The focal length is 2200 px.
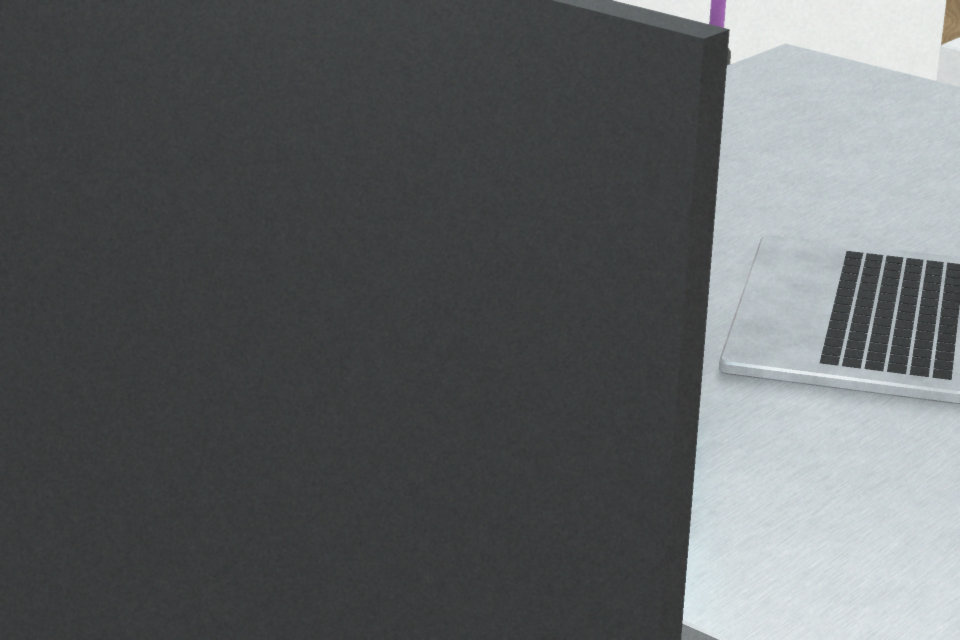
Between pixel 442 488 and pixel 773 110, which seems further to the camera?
pixel 773 110

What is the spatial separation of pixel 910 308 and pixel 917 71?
3.60m

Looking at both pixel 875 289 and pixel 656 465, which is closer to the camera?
pixel 656 465

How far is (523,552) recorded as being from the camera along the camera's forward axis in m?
1.11

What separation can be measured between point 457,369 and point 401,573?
137 millimetres

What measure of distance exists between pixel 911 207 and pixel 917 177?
3.66 inches

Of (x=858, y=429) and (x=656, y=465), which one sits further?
(x=858, y=429)

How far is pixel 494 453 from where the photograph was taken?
43.42 inches

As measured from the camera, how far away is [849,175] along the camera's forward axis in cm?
233.6

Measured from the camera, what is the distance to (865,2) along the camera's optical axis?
237.18 inches

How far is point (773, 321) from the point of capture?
1949mm

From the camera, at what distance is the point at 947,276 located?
6.740 ft

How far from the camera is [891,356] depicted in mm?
1886

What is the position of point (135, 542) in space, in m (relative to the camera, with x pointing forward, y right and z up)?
(1.326, -0.208, -0.134)

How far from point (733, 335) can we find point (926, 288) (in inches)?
8.77

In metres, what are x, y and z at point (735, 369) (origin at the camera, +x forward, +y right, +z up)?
(1.868, 0.217, -0.042)

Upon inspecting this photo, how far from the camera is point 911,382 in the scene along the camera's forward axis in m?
1.84
